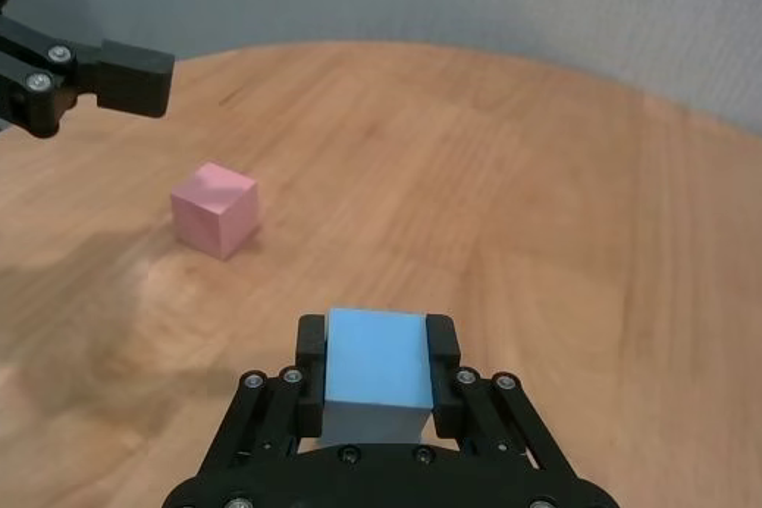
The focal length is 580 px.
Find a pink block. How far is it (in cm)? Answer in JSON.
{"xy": [216, 201], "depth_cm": 27.0}
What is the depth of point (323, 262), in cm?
28.7
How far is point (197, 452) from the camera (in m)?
0.206
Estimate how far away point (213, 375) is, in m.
0.232
